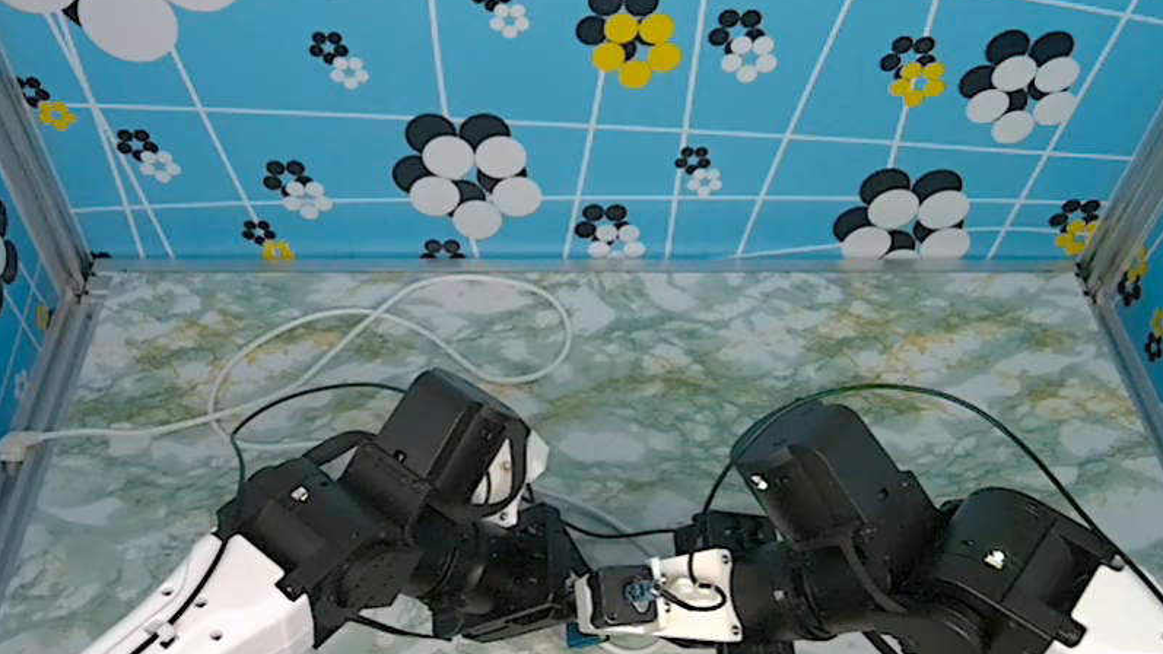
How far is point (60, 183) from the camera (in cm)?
118.2
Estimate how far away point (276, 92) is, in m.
1.097
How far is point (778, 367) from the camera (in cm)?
114.3
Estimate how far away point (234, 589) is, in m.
0.498
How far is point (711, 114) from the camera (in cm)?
112.1
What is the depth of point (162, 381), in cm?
112.7
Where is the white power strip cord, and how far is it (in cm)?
(10, 448), 108.5 cm
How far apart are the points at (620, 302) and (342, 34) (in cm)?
41.1
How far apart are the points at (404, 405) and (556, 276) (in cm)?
66.1
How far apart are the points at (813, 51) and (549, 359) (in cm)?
40.9
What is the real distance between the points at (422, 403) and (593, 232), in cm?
70.3
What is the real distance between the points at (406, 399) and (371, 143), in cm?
62.3
